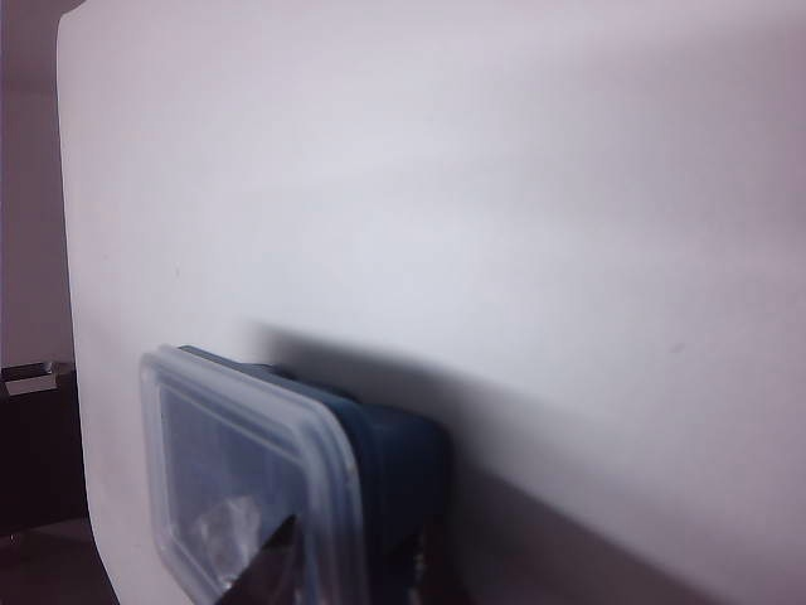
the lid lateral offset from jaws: Left 2.7cm
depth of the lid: 12.8cm
